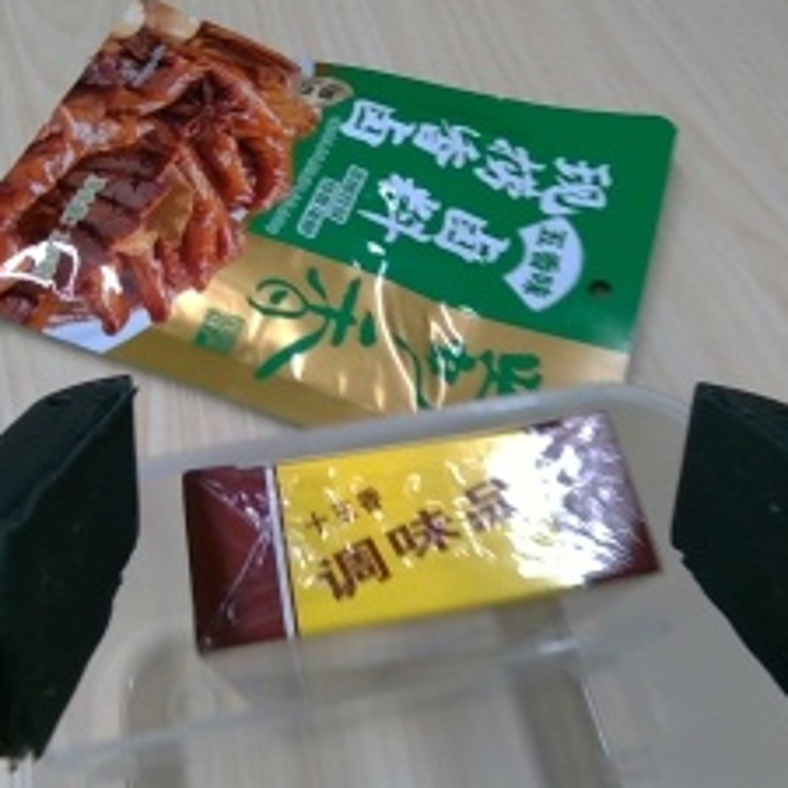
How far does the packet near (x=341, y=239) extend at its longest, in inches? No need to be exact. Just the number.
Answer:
9
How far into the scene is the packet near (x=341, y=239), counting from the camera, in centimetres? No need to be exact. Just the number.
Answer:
26
